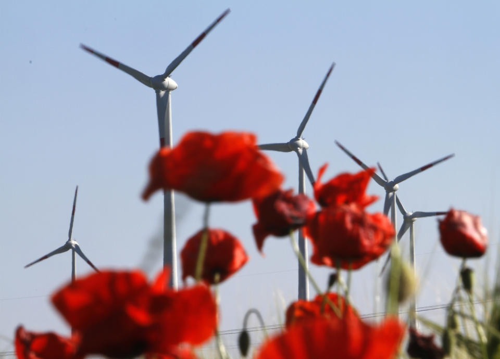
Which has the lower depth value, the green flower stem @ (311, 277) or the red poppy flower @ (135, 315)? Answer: The red poppy flower.
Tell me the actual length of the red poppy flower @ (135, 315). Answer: 6.8 cm.
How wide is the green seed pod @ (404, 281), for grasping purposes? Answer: 1.5 cm.
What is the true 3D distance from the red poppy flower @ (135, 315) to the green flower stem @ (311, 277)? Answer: 13.6 cm.
